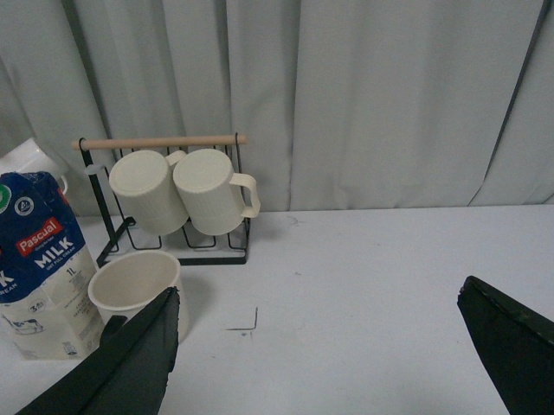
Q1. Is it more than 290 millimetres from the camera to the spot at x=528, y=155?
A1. Yes

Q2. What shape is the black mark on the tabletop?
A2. A right-angled corner

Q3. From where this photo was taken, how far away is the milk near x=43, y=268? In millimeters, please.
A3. 313 millimetres

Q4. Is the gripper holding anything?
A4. No, there is nothing between its jaws.

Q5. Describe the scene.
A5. A white tabletop stands in front of pale grey curtains, with two cream mugs resting on a black wire rack that has a wooden bar. Another cream mug and a blue and white milk carton are on the left, with part of one more white item behind the carton. Dark gripper jaws reach in from both lower sides.

